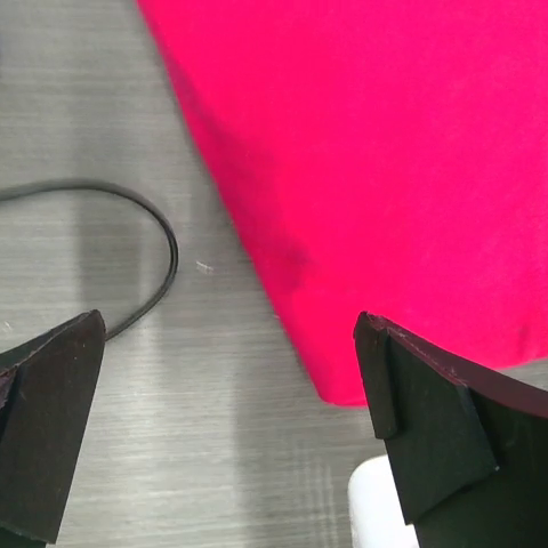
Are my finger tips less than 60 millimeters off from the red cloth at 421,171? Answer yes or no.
no
